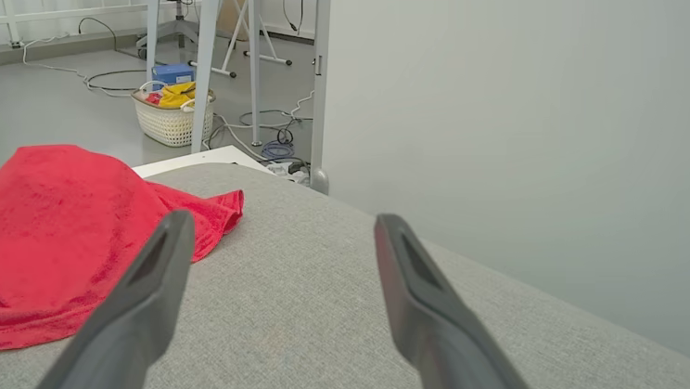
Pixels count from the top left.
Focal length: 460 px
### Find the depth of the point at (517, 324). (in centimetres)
37.8 centimetres

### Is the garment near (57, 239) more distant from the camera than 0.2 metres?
yes

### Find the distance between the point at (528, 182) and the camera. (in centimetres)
62.7 centimetres

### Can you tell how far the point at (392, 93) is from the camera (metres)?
0.715 metres

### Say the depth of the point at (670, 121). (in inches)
20.0 inches

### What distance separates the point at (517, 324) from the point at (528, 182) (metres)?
0.292 metres

